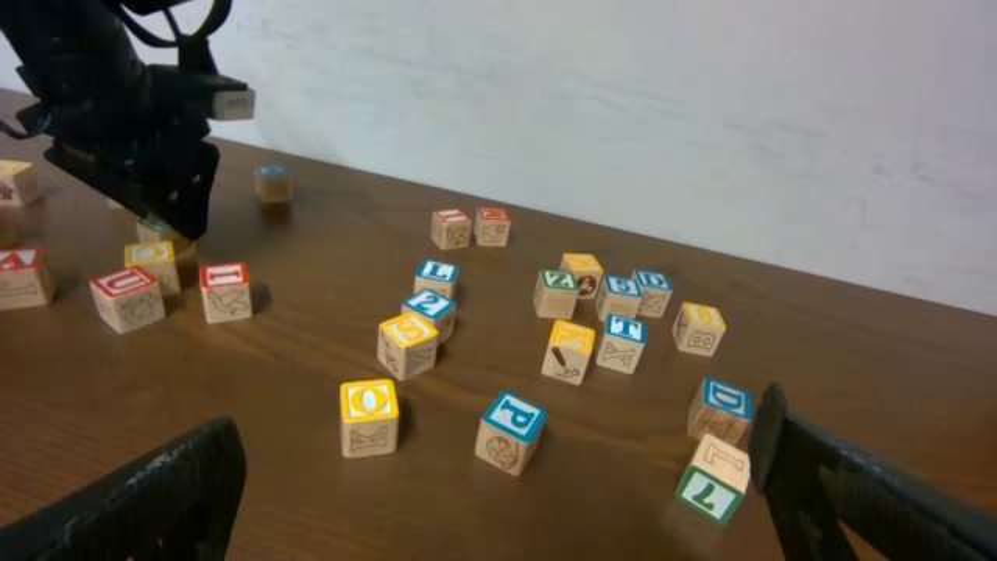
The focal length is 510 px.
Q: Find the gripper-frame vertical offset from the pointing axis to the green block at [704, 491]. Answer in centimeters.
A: You'd move 15.6 centimeters down.
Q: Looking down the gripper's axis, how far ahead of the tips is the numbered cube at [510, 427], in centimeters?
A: Close to 14.7 centimeters.
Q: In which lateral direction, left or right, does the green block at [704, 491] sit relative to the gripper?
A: That's right.
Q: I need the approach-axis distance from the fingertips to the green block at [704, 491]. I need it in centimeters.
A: 13.7 centimeters.
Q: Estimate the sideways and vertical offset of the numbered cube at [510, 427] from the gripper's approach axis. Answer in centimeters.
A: You'd move 0.8 centimeters right and 11.9 centimeters down.
